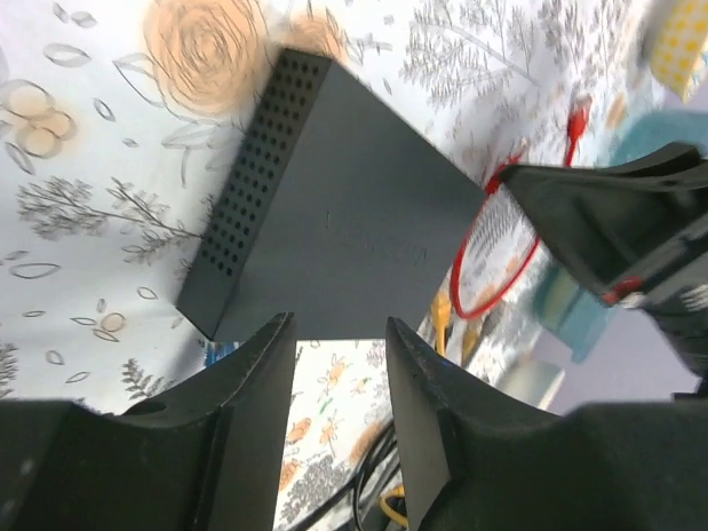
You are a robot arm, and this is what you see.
distance from camera to the spot at pixel x=12, y=196: 11.0 centimeters
the spot at pixel x=533, y=78 vs the spot at pixel x=225, y=314 nearer: the spot at pixel x=225, y=314
sensor-to-spot at pixel x=209, y=327 distance: 15.0 centimeters
farther item, the spot at pixel x=607, y=254 vs the spot at pixel x=47, y=198: the spot at pixel x=607, y=254
3D distance between the spot at pixel x=47, y=198 and the spot at pixel x=12, y=196: 0.8 centimeters
